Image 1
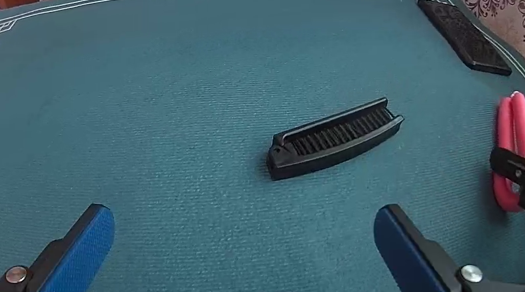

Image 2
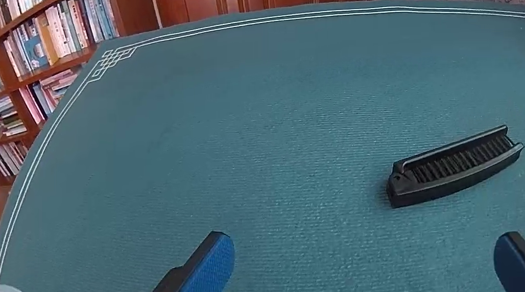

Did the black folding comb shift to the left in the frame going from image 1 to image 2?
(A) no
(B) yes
A
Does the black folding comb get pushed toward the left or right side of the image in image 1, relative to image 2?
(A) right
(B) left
B
